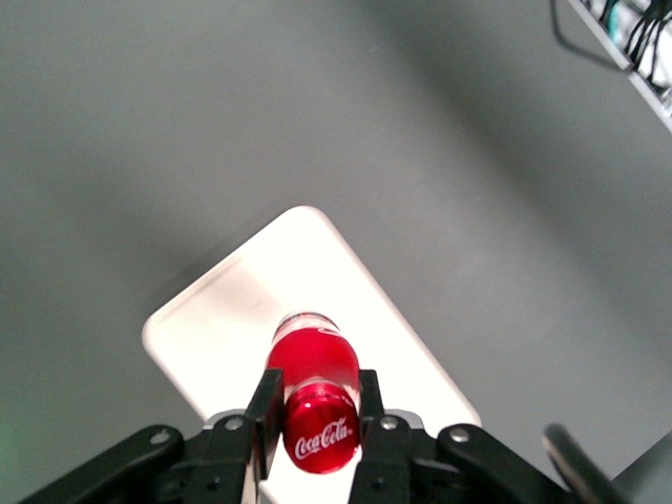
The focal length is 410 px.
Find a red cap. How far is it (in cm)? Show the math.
Position in the image: (320, 433)
Edge pixels: (321, 382), (321, 473)
Size in pixels = 473 - 382 = 91 px
True size ≈ 2.8 cm
Depth = focal length × true size / size in pixels = 410 × 2.8 / 91 = 12.6 cm
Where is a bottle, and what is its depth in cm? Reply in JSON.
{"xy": [318, 362], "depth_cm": 16.4}
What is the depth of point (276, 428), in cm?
13.7
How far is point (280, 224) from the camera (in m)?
0.473
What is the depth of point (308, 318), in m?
0.208
